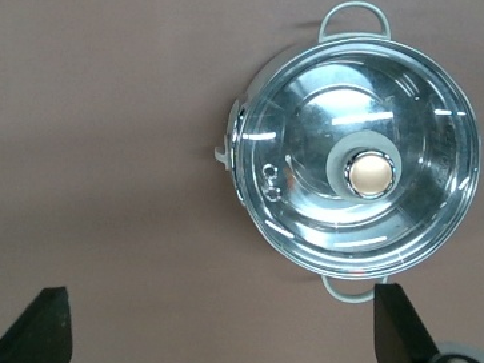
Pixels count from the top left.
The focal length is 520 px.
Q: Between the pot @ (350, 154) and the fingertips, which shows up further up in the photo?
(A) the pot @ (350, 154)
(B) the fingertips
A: A
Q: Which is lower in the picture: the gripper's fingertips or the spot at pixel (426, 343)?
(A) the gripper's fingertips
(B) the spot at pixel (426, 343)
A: B
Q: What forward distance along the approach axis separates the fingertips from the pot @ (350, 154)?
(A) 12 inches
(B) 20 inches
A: A
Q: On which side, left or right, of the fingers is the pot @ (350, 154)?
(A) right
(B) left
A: A
